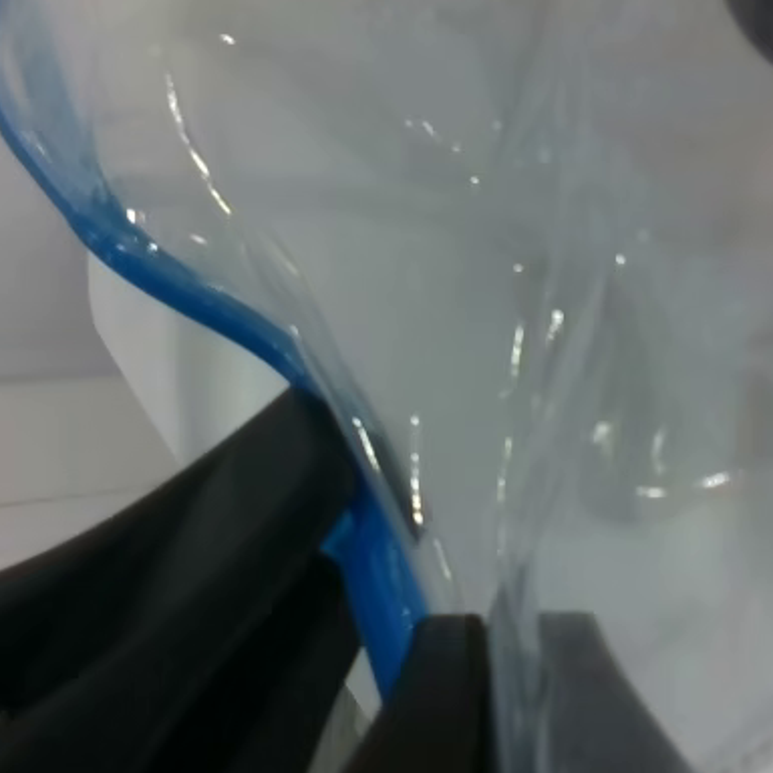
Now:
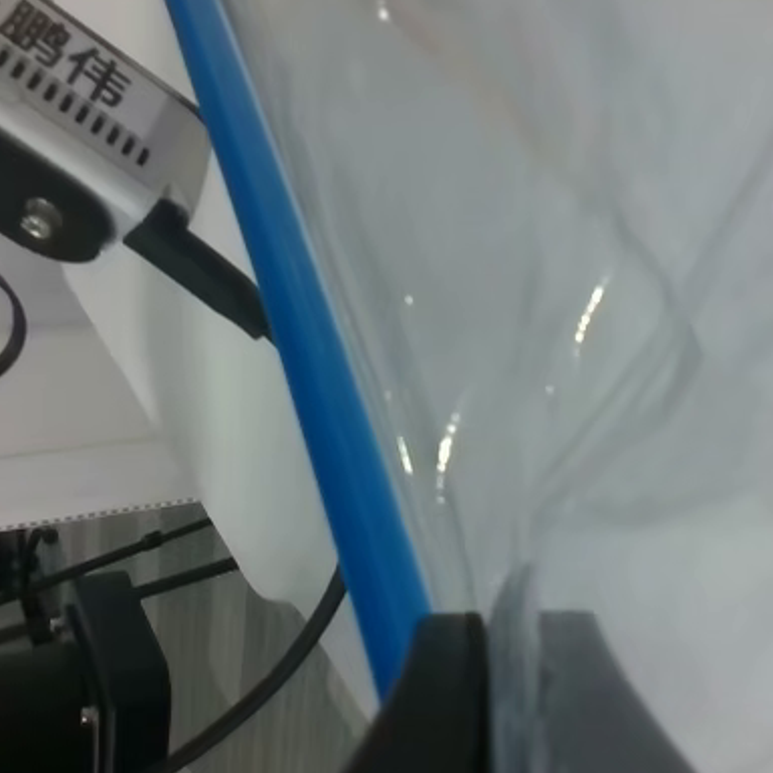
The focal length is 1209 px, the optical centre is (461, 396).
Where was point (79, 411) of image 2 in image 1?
[107, 455]
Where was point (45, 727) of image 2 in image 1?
on the gripper
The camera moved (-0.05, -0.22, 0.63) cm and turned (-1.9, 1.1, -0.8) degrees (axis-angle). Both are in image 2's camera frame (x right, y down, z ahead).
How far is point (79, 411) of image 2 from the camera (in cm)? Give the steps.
In image 1: (107, 455)
Lens distortion: small
With the camera's turn undone = (107, 455) rotated by (1.9, -1.1, 0.8) degrees = (82, 410)
Disparity in x = 82 - 79 = 3 px, too small to triangulate
Depth: about 145.7 cm
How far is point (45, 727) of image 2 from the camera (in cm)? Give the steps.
In image 1: it moves with the camera, so can't triangulate
Depth: about 10.7 cm
